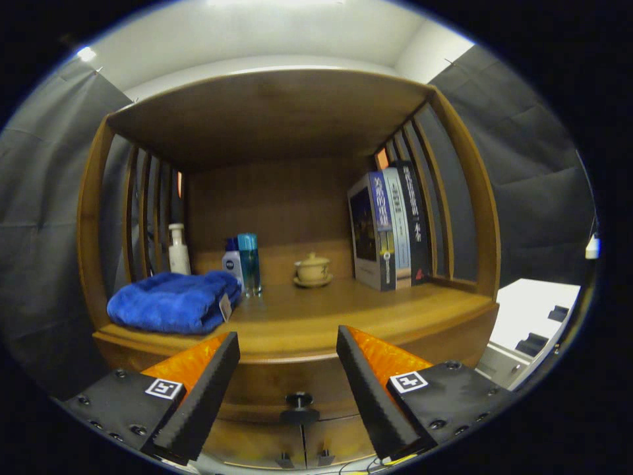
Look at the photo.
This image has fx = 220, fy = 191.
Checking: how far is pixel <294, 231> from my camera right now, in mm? 540mm
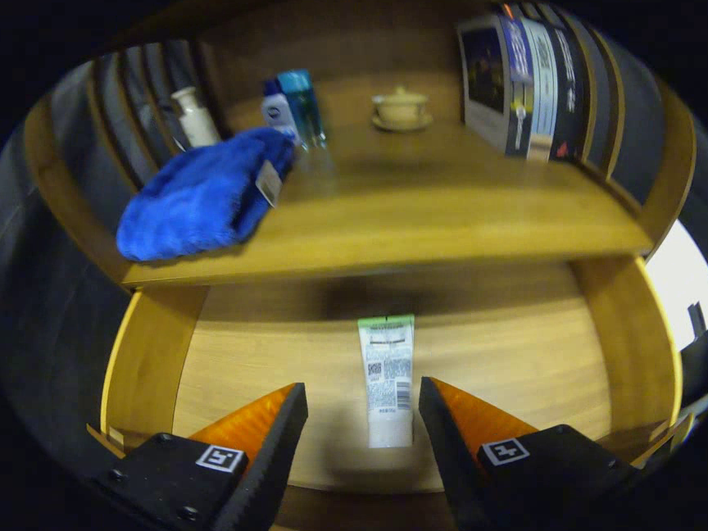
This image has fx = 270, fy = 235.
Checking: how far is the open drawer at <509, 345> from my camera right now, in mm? 224mm
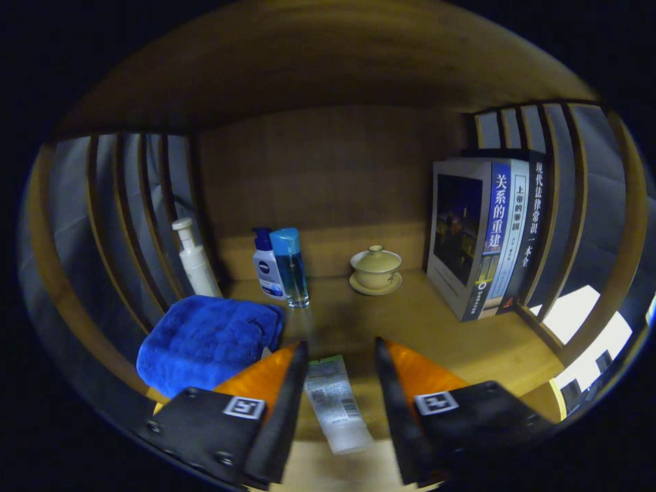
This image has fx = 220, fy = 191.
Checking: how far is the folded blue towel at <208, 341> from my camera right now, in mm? 202mm
